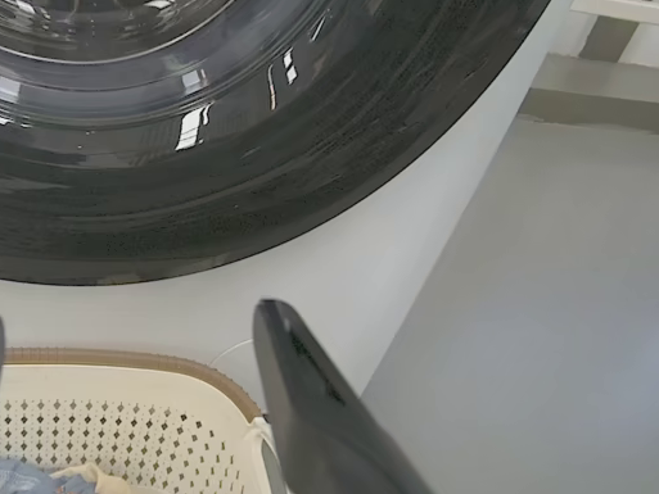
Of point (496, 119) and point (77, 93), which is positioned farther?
point (496, 119)

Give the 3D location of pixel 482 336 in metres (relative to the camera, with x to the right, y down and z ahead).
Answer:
(0.169, 0.104, 0.816)

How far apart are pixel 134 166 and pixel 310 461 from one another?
0.957 ft

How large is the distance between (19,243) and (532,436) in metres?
0.56

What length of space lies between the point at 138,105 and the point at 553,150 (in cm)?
111.4

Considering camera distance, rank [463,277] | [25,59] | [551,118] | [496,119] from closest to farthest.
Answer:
[25,59] < [496,119] < [463,277] < [551,118]

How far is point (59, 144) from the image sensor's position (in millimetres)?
333

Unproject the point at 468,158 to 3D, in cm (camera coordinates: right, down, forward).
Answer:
(8.8, -5.8, 45.5)

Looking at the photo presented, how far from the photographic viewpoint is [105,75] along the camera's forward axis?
35.6 centimetres

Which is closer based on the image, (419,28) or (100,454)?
(419,28)

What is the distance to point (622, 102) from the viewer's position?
1.52 metres

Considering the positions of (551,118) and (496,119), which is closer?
(496,119)

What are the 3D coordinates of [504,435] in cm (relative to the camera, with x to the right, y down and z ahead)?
(16.4, 18.6, 70.0)

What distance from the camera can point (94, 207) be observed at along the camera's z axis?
0.34m

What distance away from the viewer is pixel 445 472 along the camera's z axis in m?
0.63

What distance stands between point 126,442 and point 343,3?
35.1cm

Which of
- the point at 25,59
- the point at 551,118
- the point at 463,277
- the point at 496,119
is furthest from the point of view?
the point at 551,118

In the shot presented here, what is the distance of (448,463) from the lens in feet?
2.11

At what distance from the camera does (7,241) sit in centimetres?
33.4

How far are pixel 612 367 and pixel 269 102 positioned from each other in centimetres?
64.0

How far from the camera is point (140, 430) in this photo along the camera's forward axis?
47.2cm

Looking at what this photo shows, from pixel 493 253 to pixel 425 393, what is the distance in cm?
32.6

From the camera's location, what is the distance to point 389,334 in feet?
1.83
